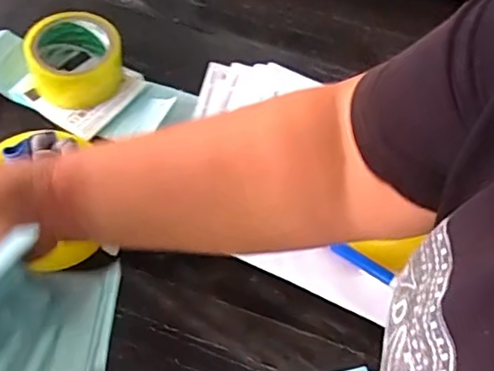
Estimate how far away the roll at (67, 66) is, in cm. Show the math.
Opposite edges: (24, 61), (123, 61)
True span ≈ 10.4 cm
Apparent span = 123 - 24 = 99 px
Focal length ≈ 570 px
Depth = focal length · true span / apparent span = 570 · 10.4 / 99 = 59.9 cm
